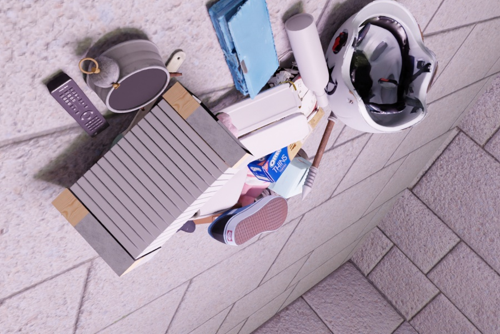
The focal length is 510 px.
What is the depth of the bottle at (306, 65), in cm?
94.2
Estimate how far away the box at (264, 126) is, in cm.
94.4
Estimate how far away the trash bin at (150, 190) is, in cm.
78.5
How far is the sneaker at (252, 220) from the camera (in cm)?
116.5
